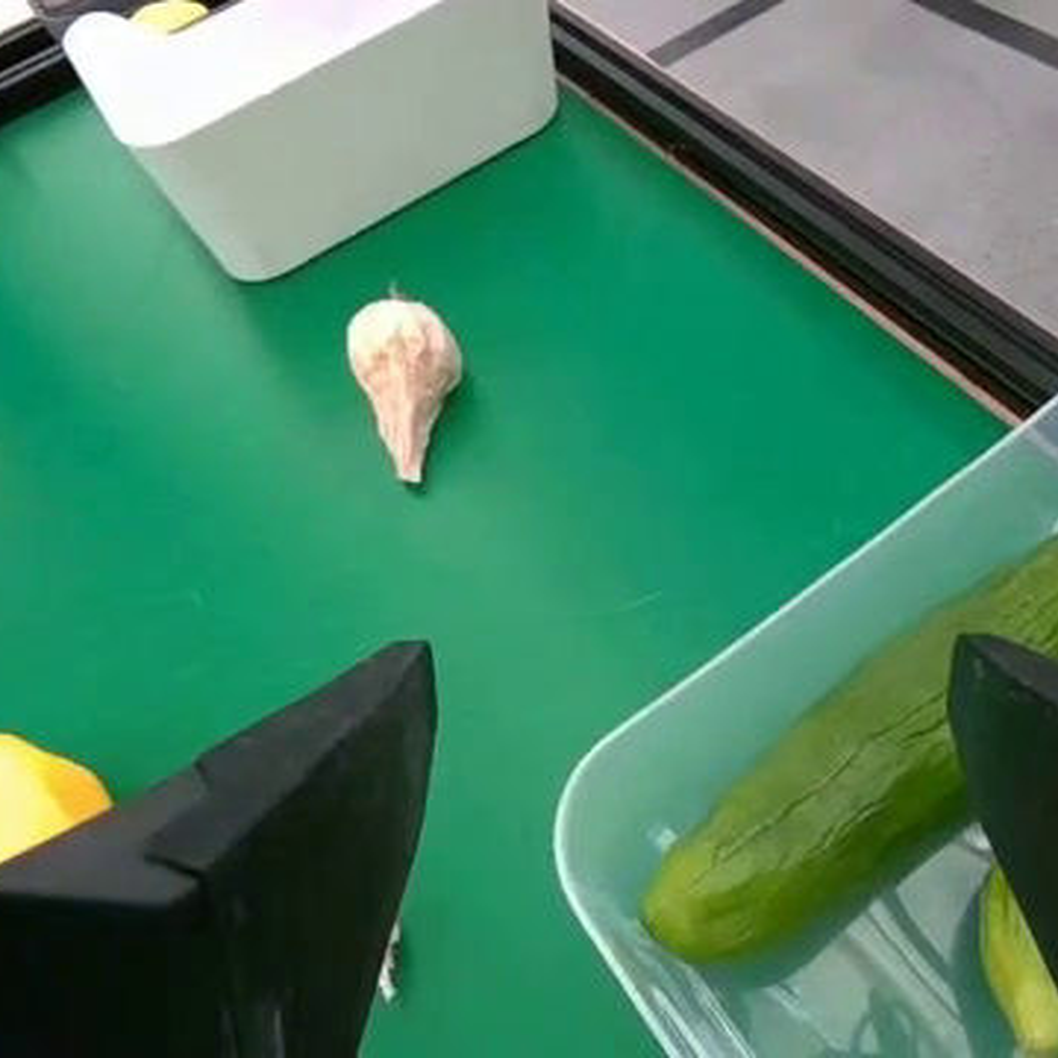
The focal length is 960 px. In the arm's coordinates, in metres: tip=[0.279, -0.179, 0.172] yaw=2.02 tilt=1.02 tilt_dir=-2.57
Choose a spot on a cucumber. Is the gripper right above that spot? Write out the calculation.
Cucumber: pixel (847, 794)
Spot straight below the gripper: (743, 960)
Offset right in the picture ≈ 0.028 m
Offset up in the picture ≈ 0.032 m
Picture right, in the arm's axes = (cos(yaw), sin(yaw)) = (cos(2.02), sin(2.02)) = (-0.434, 0.901)
Picture up, in the arm's axes = (-sin(yaw), cos(yaw)) = (-0.901, -0.434)
Move = offset right × picture right + offset up × picture up = 0.028 × (-0.434, 0.901) + 0.032 × (-0.901, -0.434) = (-0.041, 0.011) m
New position = tip + move = (0.279, -0.179) + (-0.041, 0.011) = (0.238, -0.168) m
Distance to move = √((-0.041)² + 0.011²) = 0.042 m
Lined up (within 0.02 m)? 0.042 ≥ 0.02, so no
